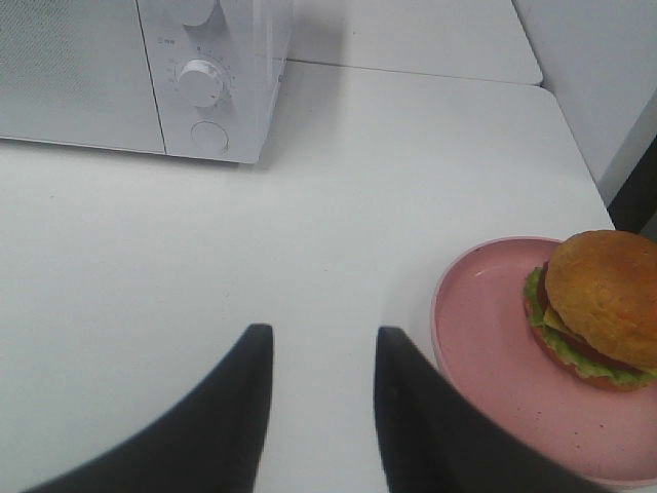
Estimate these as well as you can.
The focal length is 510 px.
Sideways, where's the round pink plate at (x=481, y=329) compared to the fingertips (cm)? A rough figure will do. Digits only. Use signs: + is left.
=> -12
By how much should the gripper move forward to bring its tips level with the round pink plate at (x=481, y=329) (cm)? A rough figure will do. Digits only.
=> 22
would 28 centimeters of forward travel leave the gripper short of the burger at (x=601, y=303)
=> no
lateral offset of the burger at (x=601, y=303) from the gripper fingers (cm)? A rough figure will do. Digits only. Count left as positive.
=> -16
